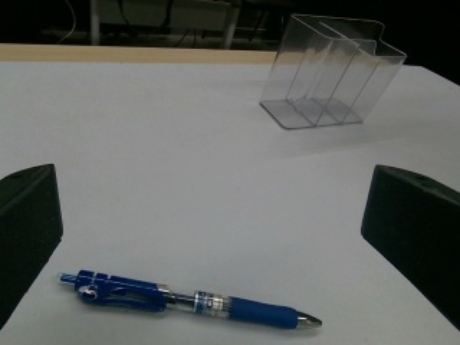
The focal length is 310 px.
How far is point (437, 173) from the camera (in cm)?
33.5
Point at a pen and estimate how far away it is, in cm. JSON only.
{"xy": [102, 289], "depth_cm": 17.1}
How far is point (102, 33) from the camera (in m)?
1.91
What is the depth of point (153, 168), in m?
0.26
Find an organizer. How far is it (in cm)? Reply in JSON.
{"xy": [335, 66], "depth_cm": 30.3}
